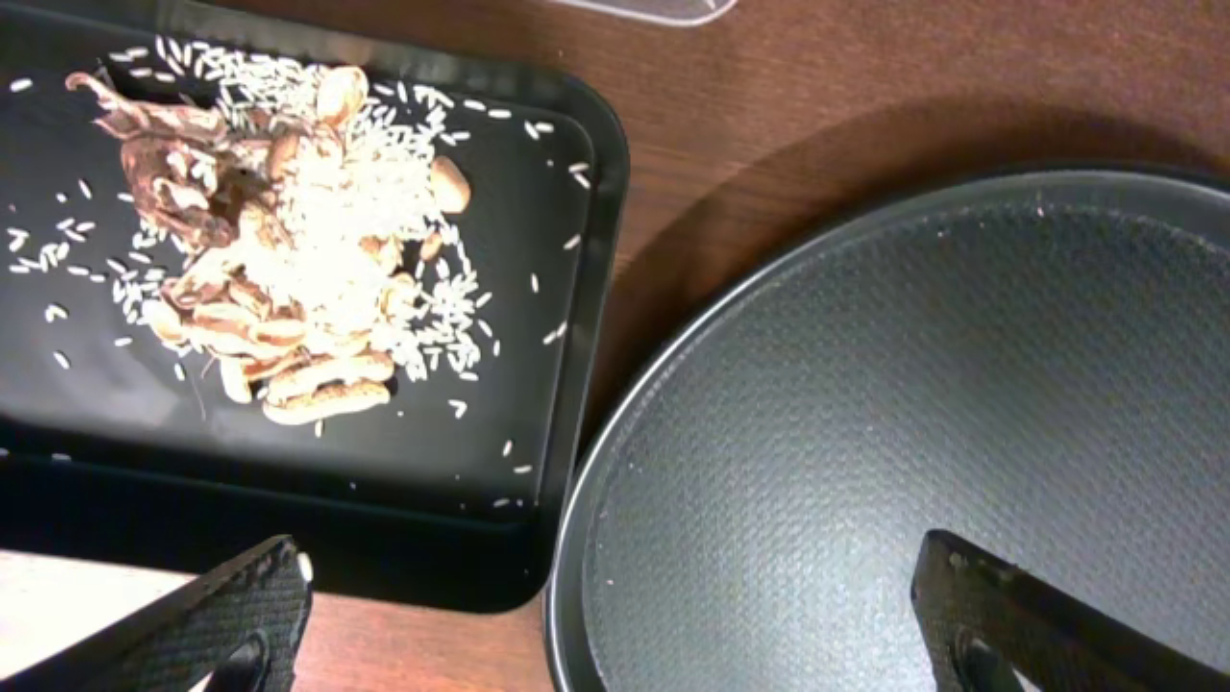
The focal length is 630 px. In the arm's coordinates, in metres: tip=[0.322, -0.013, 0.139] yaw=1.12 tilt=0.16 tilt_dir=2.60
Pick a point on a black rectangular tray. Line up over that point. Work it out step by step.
Black rectangular tray: pixel (156, 479)
Going straight down, the gripper lands at: (608, 322)
Offset right in the picture ≈ -0.183 m
Offset up in the picture ≈ -0.067 m
Picture right, in the arm's axes = (cos(yaw), sin(yaw)) = (cos(1.12), sin(1.12)) = (0.436, 0.900)
Picture up, in the arm's axes = (-sin(yaw), cos(yaw)) = (-0.900, 0.436)
Move = offset right * picture right + offset up * picture up = -0.183 * (0.436, 0.900) + (-0.067) * (-0.900, 0.436) = (-0.019, -0.194) m
Goal = tip + move = (0.322, -0.013) + (-0.019, -0.194) = (0.303, -0.207) m
Distance to move = sqrt((-0.019)^2 + (-0.194)^2) = 0.195 m
Lined up already (within 0.02 m)? 0.195 >= 0.02, so no
